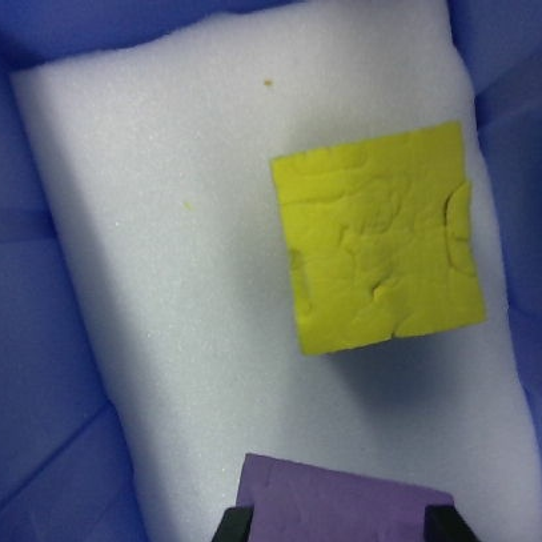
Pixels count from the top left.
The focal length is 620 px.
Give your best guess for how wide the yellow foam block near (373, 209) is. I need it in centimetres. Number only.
5.3
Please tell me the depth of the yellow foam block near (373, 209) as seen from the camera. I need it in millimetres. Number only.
181
